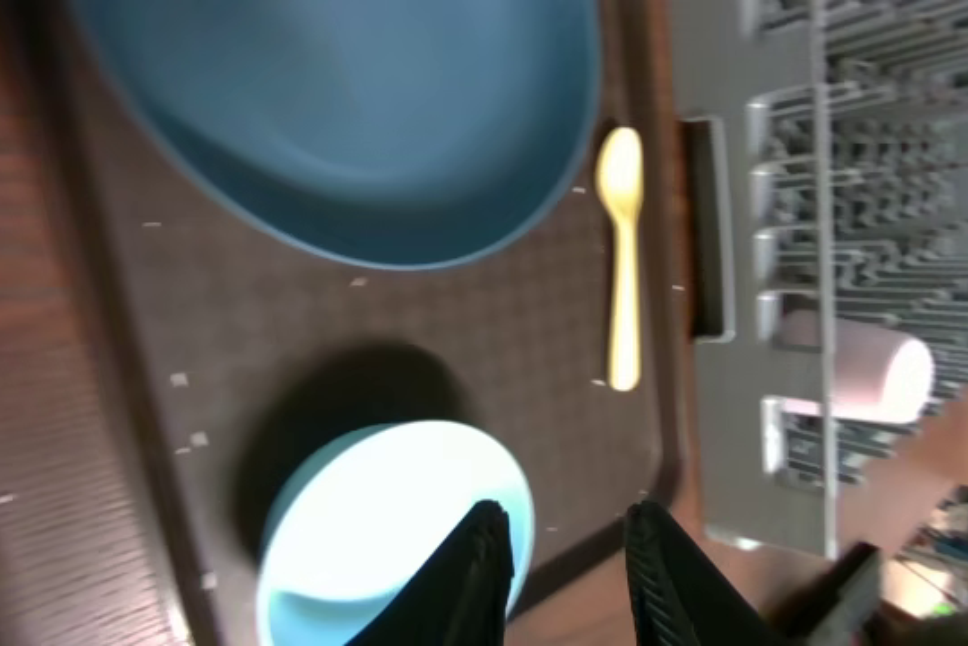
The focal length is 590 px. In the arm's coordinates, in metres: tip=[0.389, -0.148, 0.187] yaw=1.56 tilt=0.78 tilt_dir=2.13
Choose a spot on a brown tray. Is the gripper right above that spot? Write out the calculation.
Brown tray: at (273, 349)
Going straight down, the gripper lands at: (264, 378)
Gap right in the picture ≈ 0.004 m
Gap up in the picture ≈ 0.013 m
Picture right, in the arm's axes = (cos(yaw), sin(yaw)) = (cos(1.56), sin(1.56)) = (0.011, 1.000)
Picture up, in the arm's axes = (-sin(yaw), cos(yaw)) = (-1.000, 0.011)
Move = gap right × picture right + gap up × picture up = 0.004 × (0.011, 1.000) + 0.013 × (-1.000, 0.011) = (-0.013, 0.004) m
Goal = tip + move = (0.389, -0.148) + (-0.013, 0.004) = (0.376, -0.144) m
Distance to move = √((-0.013)² + 0.004²) = 0.014 m
Lined up (within 0.02 m)? 0.014 < 0.02, so yes
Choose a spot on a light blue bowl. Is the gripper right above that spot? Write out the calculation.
Light blue bowl: at (384, 490)
Going straight down, the gripper lands at: (264, 378)
Gap right in the picture ≈ 0.050 m
Gap up in the picture ≈ -0.056 m
Picture right, in the arm's axes = (cos(yaw), sin(yaw)) = (cos(1.56), sin(1.56)) = (0.011, 1.000)
Picture up, in the arm's axes = (-sin(yaw), cos(yaw)) = (-1.000, 0.011)
Move = gap right × picture right + gap up × picture up = 0.050 × (0.011, 1.000) + (-0.056) × (-1.000, 0.011) = (0.057, 0.049) m
Goal = tip + move = (0.389, -0.148) + (0.057, 0.049) = (0.446, -0.099) m
Distance to move = √(0.057² + 0.049²) = 0.075 m
Lined up (within 0.02 m)? 0.075 ≥ 0.02, so no
